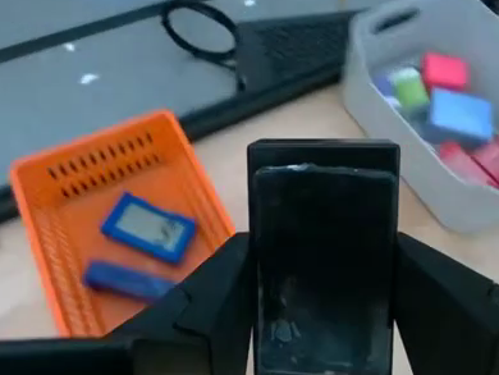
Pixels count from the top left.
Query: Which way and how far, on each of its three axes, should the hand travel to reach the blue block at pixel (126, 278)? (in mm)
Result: Left 112 mm, then down 102 mm, then forward 137 mm.
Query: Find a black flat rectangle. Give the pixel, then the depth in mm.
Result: (326, 261), 93 mm
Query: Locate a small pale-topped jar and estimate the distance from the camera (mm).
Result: I can't answer that: there isn't a small pale-topped jar in the photo.
